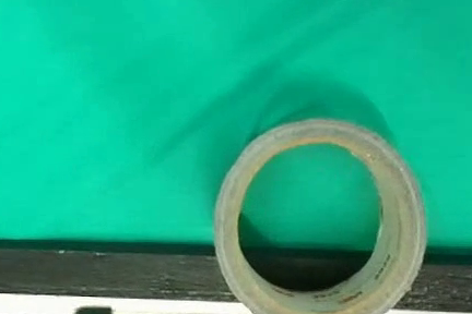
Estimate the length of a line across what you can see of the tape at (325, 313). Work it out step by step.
Actual size ≈ 9.3 cm
Edge pixels: (214, 227), (426, 227)
Size in pixels = 426 - 214 = 212 px
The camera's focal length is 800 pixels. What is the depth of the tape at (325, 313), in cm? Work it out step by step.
Distance = focal length * actual size / size in pixels = 800 * 9.3 / 212 = 35.1 cm
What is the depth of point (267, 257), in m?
0.417
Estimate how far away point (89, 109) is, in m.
0.399
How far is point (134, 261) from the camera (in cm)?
41.9
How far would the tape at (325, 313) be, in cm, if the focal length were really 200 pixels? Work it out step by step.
Distance = focal length * actual size / size in pixels = 200 * 9.3 / 212 = 8.8 cm
